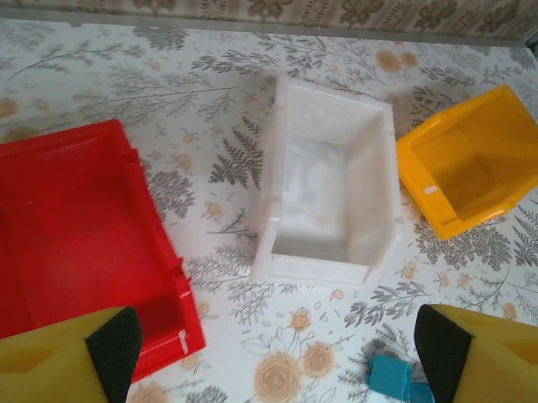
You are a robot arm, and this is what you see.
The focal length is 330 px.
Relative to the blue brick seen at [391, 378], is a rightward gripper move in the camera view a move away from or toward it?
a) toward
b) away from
a) toward
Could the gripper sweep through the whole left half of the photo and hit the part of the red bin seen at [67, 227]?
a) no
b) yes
b) yes
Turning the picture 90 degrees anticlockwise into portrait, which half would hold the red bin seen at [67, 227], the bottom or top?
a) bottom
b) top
a) bottom
